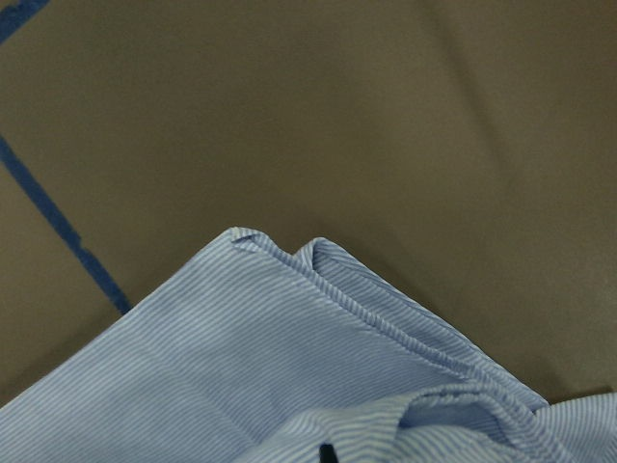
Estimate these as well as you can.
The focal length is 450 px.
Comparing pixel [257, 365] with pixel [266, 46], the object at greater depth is pixel [257, 365].
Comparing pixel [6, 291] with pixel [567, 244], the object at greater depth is pixel [6, 291].
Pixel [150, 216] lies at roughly 0.23 m from the camera.
